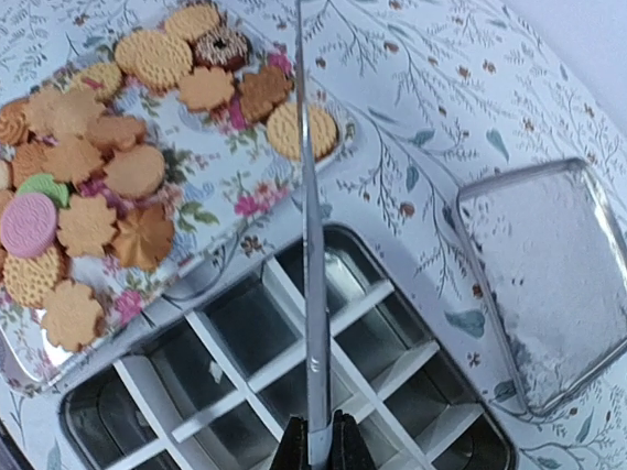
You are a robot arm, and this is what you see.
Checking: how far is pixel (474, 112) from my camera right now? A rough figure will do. 30 cm
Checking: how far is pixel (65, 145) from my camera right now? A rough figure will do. 21 cm
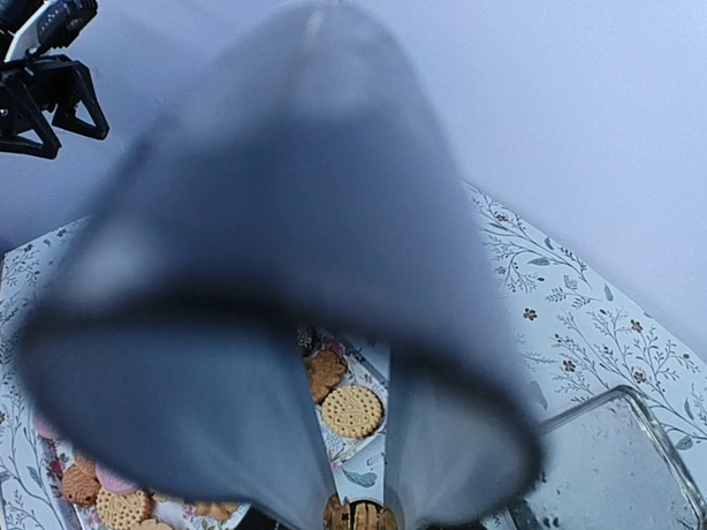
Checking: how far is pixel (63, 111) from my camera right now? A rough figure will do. 29 cm
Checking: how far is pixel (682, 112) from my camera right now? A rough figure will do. 29 cm
